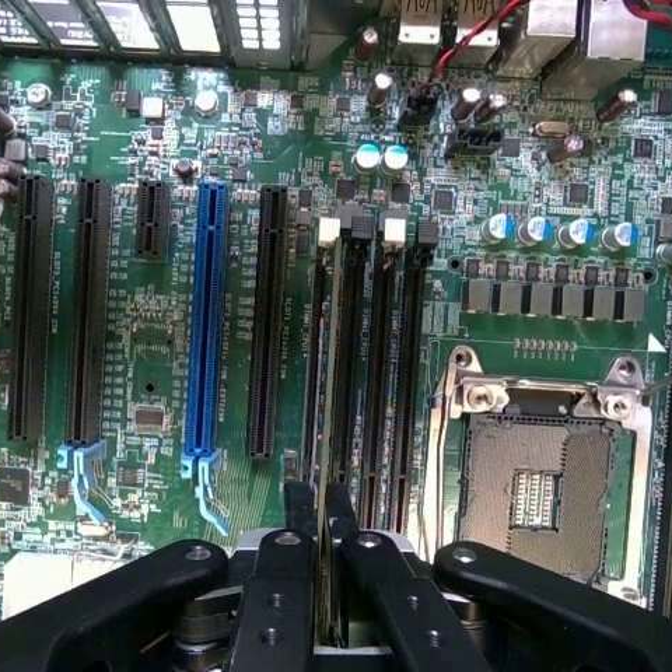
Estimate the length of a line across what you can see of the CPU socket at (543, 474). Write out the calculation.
Real size ≈ 7.8 cm
Opposite edges: (424, 468), (648, 481)
Size in the image = √((648 − 424)² + (481 − 468)²) = 224 px
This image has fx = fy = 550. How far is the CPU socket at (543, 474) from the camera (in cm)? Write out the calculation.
Distance from the camera = focal length × real size ÷ size in the image = 550 × 7.8 ÷ 224 = 19.2 cm
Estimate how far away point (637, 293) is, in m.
0.181
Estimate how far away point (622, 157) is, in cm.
18.7
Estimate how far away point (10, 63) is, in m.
0.190
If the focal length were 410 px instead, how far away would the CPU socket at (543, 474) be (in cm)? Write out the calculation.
Distance from the camera = focal length × real size ÷ size in the image = 410 × 7.8 ÷ 224 = 14.3 cm
